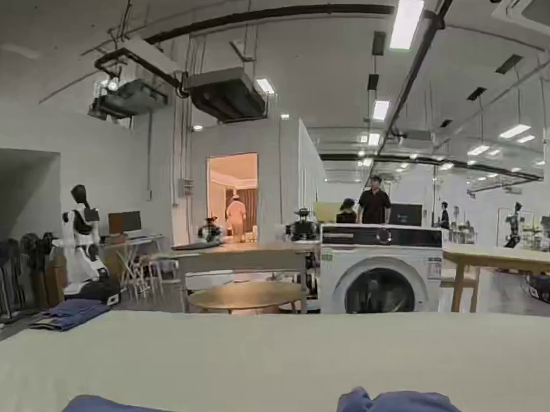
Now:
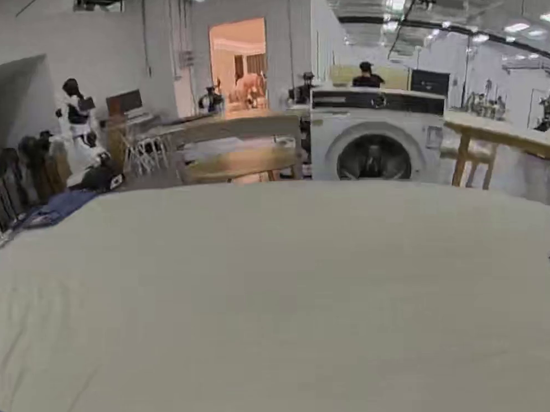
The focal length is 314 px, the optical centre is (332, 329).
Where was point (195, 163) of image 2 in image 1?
[195, 293]
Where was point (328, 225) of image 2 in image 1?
[372, 359]
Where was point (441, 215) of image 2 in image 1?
[469, 341]
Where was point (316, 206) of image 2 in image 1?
[350, 339]
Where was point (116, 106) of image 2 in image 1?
[117, 224]
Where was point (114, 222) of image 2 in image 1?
[133, 340]
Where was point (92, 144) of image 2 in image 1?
[93, 257]
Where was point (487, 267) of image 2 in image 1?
[530, 383]
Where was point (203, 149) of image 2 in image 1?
[199, 280]
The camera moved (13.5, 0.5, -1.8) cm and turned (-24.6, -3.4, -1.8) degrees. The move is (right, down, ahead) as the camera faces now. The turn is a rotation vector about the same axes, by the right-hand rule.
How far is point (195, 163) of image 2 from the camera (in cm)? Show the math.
Match in image 1: (195, 293)
Lens distortion: too large to triangulate
Estimated depth ≈ 172.7 cm
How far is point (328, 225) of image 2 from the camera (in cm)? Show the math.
Match in image 1: (372, 359)
Lens distortion: small
With the camera's turn undone = (372, 359) rotated by (24.6, 3.4, 1.8) degrees = (395, 221)
Disparity in x = 395 − 328 = 67 px
Pixels from centre = 395 − 332 = 63 px
Depth = (focal length × move right − pixels from centre × move ahead) ÷ disparity = (314 × 13.5 − 63 × (-1.8)) ÷ 67 = (4239 − (-113.4)) ÷ 67 = 4352.4 ÷ 67 = 65.0 cm
